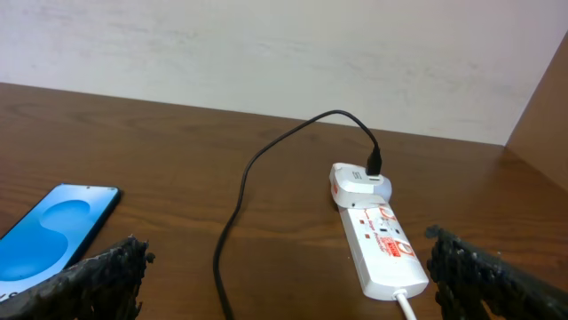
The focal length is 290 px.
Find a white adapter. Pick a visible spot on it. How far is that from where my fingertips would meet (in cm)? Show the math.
Where the fingertips would meet: at (280, 264), depth ≈ 9.5 cm
White adapter: at (393, 278), depth ≈ 25.8 cm
Ahead = object depth − fingertip depth = 25.8 − 9.5 = 16.3 cm
Right of the fingertips ≈ 10.1 cm
Down from the fingertips ≈ 7.3 cm
Total distance = √(ahead² + right² + down²) = √(16.3² + 10.1² + 7.3²) = 20.5 cm
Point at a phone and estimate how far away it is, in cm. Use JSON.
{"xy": [44, 244], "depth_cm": 26.3}
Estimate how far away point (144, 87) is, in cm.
57.0
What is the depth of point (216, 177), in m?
0.400
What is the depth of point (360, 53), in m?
0.543
